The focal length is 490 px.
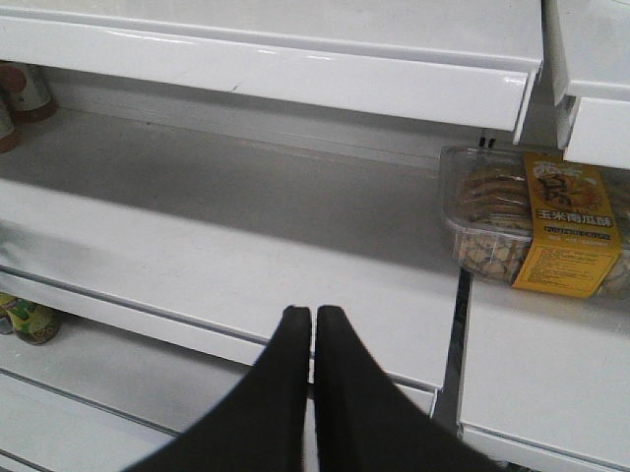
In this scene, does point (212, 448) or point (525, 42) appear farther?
point (525, 42)

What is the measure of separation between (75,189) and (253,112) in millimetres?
273

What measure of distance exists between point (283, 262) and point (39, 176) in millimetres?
416

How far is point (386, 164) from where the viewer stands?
2.279 feet

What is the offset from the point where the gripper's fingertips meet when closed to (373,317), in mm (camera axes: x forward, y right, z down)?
(368, 59, 66)

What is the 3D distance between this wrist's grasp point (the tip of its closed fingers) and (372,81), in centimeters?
17.9

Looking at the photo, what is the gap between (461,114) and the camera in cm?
25.2

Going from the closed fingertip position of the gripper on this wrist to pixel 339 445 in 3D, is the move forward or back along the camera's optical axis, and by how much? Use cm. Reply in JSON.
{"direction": "back", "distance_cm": 5.5}

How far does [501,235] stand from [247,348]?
0.869ft

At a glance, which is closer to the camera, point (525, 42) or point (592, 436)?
point (525, 42)

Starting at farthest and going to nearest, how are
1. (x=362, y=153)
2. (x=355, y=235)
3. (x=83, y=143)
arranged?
(x=83, y=143), (x=362, y=153), (x=355, y=235)

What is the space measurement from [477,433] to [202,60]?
348 millimetres

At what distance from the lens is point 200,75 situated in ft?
0.96

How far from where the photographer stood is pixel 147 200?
0.66 meters

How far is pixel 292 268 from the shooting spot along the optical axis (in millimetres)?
545

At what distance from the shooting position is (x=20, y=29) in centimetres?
32.4

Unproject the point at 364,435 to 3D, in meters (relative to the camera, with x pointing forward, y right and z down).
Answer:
(0.067, 0.007, 0.029)

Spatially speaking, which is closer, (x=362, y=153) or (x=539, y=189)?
(x=539, y=189)

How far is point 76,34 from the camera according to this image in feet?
1.03

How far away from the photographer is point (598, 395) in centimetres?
41.5

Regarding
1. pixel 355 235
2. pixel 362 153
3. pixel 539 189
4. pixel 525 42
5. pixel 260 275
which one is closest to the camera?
pixel 525 42

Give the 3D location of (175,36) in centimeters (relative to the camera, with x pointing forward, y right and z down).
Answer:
(29.0, -8.2, -11.0)

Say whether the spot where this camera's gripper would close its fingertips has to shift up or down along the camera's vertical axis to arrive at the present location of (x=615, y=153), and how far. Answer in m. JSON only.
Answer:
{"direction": "up", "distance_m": 0.060}

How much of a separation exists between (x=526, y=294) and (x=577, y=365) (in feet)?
0.28

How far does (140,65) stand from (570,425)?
42.0cm

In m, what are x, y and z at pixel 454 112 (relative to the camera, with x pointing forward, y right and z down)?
(0.253, 0.072, -0.057)

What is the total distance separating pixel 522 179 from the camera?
0.51 meters
